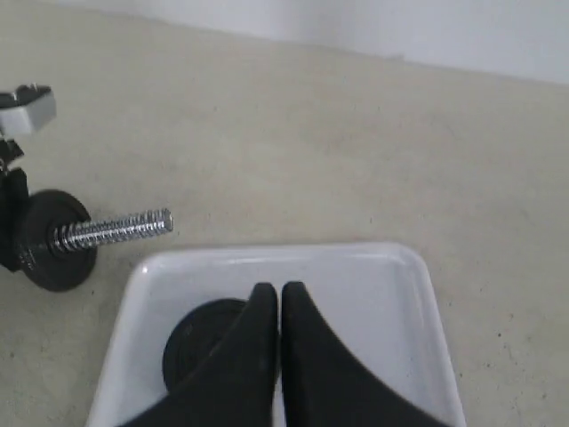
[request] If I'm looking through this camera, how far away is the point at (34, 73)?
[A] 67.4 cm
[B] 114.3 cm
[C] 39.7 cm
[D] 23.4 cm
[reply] A
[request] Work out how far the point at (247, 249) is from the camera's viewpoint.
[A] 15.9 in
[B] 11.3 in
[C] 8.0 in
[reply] A
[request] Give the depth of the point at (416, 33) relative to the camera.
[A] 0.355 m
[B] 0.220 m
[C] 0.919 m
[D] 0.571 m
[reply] D
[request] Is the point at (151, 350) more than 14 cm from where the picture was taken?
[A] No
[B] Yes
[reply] B
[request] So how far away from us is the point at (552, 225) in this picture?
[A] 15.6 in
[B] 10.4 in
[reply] A
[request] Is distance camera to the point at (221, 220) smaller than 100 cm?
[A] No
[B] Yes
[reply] B
